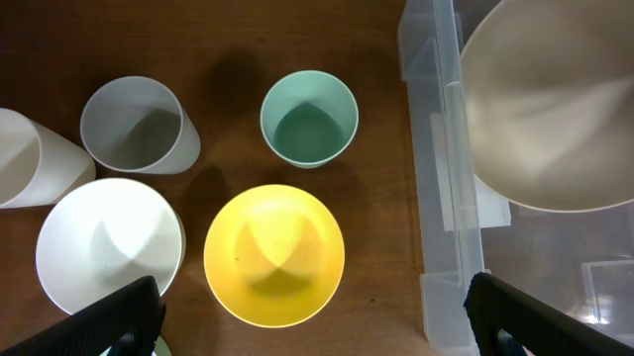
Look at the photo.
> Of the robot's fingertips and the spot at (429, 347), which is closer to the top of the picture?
The robot's fingertips are nearer the top of the picture than the spot at (429, 347).
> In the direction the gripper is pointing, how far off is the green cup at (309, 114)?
Estimated 25.4 centimeters.
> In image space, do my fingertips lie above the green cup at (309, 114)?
No.
